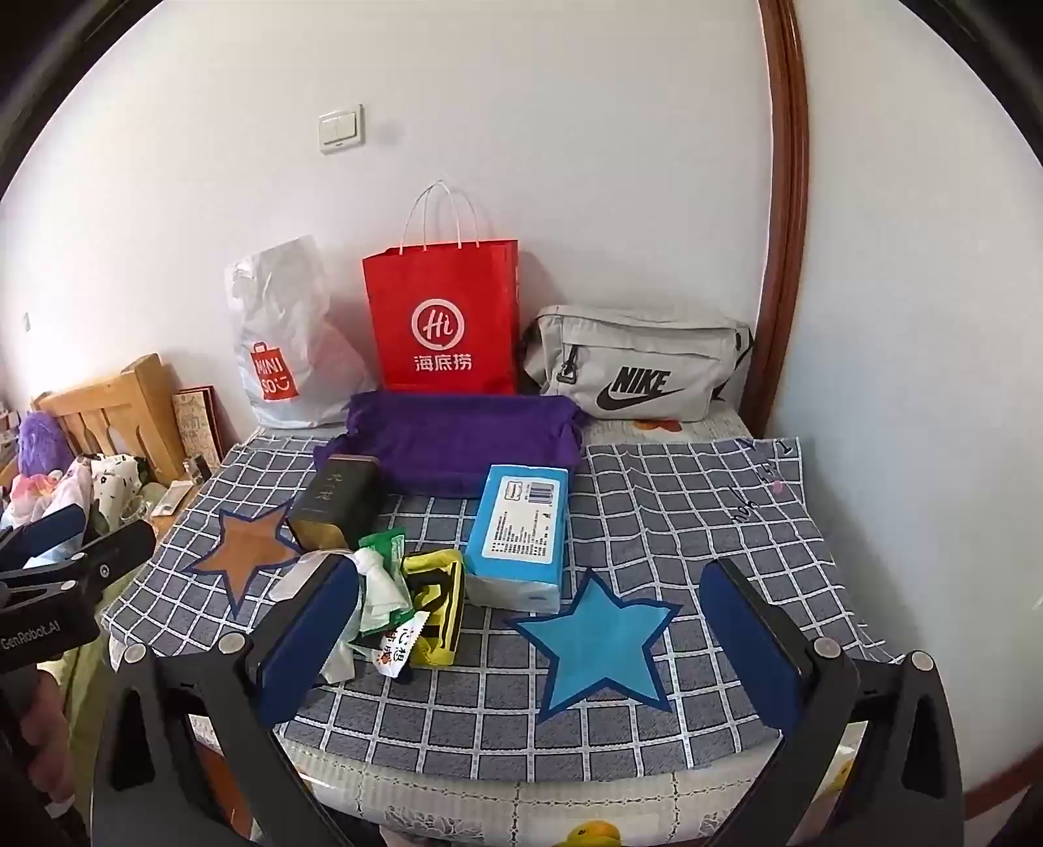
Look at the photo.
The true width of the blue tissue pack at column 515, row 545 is 0.089 metres.
